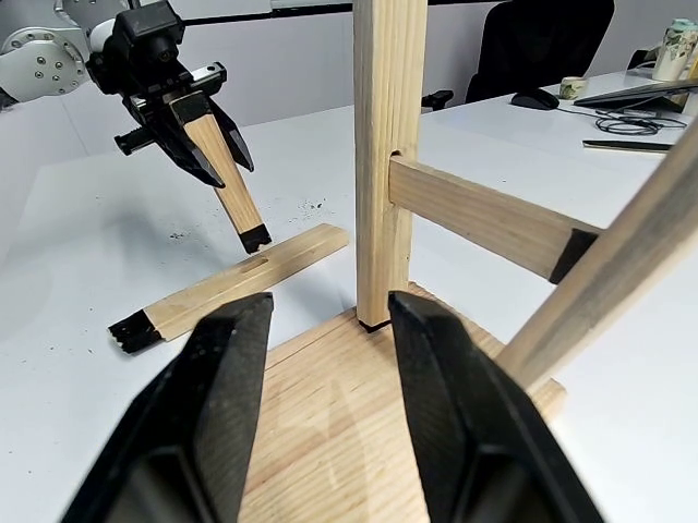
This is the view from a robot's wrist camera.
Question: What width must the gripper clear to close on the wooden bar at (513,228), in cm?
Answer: 2.5 cm

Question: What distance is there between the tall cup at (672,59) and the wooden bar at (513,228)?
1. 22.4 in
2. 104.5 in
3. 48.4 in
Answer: 3. 48.4 in

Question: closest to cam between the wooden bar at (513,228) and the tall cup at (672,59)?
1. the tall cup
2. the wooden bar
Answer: 2. the wooden bar

